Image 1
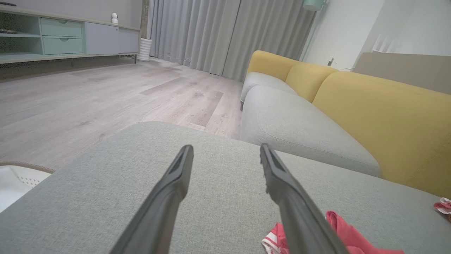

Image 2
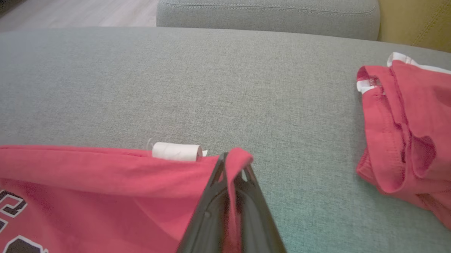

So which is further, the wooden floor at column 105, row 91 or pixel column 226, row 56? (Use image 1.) pixel column 226, row 56
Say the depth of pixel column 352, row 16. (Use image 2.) approx. 41 centimeters
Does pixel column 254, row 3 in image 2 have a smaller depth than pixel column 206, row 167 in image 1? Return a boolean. false
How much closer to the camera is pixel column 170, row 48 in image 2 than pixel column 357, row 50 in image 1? 139 centimeters
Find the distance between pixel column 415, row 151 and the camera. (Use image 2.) approx. 12 centimeters
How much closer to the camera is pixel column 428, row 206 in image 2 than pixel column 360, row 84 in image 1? 94 centimeters
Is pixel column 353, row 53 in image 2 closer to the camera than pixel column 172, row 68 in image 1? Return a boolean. true
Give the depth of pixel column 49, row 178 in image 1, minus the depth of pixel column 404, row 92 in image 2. 12 centimeters
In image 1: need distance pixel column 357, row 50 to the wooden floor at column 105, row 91 approx. 242 centimeters
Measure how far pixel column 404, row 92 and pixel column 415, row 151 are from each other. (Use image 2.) approx. 5 centimeters
